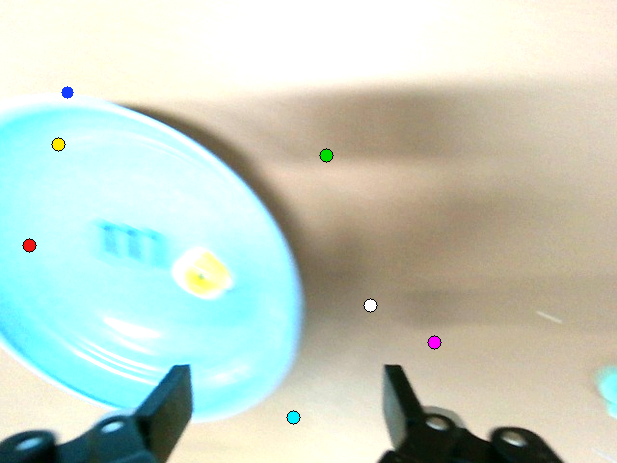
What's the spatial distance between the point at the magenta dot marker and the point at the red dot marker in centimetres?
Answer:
Straight-line distance, the point at the magenta dot marker to the point at the red dot marker: 25 cm.
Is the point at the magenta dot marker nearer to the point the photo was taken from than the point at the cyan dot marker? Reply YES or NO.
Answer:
YES
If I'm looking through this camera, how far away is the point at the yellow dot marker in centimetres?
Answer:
The camera sees the point at the yellow dot marker at a depth of 19 cm.
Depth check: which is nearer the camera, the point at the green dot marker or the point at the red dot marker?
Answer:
For the point at the green dot marker versus the point at the red dot marker, closer to the camera is the point at the green dot marker.
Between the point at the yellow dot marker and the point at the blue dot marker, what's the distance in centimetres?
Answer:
Measured point to point, the point at the yellow dot marker and the point at the blue dot marker are 3 cm apart.
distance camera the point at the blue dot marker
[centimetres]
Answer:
The point at the blue dot marker lies at roughly 18 cm from the camera.
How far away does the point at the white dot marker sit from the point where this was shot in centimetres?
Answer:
The point at the white dot marker lies at roughly 21 cm from the camera.
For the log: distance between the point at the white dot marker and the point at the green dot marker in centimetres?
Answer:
The real-world distance between the point at the white dot marker and the point at the green dot marker is approximately 9 cm.
